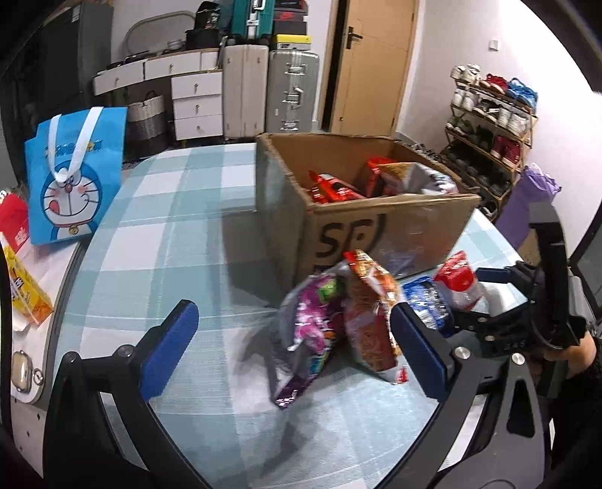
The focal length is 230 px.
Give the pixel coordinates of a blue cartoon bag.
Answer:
(74, 176)

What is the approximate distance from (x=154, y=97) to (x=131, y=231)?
2.469m

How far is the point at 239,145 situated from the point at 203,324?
23.07 inches

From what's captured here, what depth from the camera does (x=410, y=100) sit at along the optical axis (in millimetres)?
2919

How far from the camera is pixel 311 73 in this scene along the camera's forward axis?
2067 mm

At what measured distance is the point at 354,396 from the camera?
0.670 feet

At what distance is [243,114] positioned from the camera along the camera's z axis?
7.322ft

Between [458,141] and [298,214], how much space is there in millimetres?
2969

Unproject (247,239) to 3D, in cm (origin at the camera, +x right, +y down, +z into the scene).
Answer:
(-7.7, 0.4, 38.4)

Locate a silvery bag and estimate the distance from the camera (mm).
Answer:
(420, 179), 280 mm

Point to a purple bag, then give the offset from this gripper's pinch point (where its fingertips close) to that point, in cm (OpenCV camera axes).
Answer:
[312, 323], offset (1.6, 3.9, 5.8)

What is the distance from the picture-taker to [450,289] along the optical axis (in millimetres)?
241

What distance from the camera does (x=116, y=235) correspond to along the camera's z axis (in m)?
0.357

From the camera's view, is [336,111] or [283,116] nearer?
[283,116]

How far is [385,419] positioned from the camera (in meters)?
0.177

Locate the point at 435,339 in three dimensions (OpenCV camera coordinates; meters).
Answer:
(0.057, 0.041, 0.074)

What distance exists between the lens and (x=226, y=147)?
67.2cm

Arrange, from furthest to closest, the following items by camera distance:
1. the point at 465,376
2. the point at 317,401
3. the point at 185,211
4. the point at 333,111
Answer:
the point at 333,111 > the point at 185,211 > the point at 317,401 > the point at 465,376

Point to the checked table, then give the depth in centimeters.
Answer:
(169, 234), 37.5 centimeters

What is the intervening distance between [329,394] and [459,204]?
287mm

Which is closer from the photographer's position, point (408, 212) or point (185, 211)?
point (408, 212)

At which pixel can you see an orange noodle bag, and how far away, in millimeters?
(372, 311), 191 millimeters
